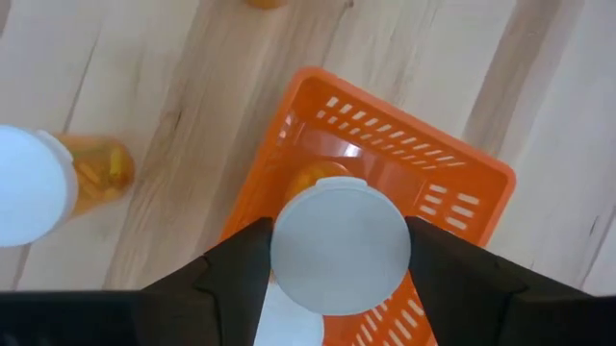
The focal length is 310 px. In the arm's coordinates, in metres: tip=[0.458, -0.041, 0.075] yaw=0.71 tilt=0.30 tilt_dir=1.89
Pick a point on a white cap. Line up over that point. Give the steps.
White cap: at (339, 247)
Spot straight below the gripper: (337, 227)
Gap right in the image: about -0.002 m
Gap up in the image: about -0.004 m
Image right, in the arm's axes = (cos(yaw), sin(yaw)) = (cos(0.71), sin(0.71)) = (0.758, 0.652)
Image up, in the arm's axes = (-sin(yaw), cos(yaw)) = (-0.652, 0.758)
Move = gap right * image right + gap up * image up = -0.002 * (0.758, 0.652) + (-0.004) * (-0.652, 0.758) = (0.001, -0.004) m
Goal = tip + move = (0.458, -0.041) + (0.001, -0.004) = (0.459, -0.045) m
Distance to move = sqrt(0.001^2 + (-0.004)^2) = 0.004 m
Lined up before the move (within 0.02 m)? 0.004 < 0.02, so yes
